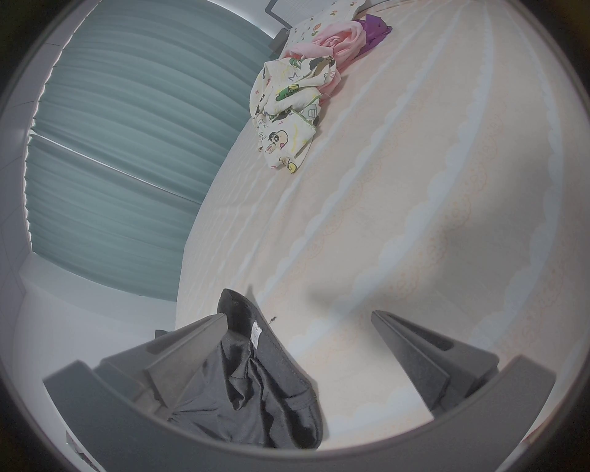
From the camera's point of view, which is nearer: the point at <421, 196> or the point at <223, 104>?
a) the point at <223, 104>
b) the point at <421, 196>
b

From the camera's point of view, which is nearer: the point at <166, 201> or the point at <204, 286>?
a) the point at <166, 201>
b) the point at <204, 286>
b

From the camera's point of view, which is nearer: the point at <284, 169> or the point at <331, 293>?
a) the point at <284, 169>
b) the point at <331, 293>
b

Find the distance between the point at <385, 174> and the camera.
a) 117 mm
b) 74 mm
a

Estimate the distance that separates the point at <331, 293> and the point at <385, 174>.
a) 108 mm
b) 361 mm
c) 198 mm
a

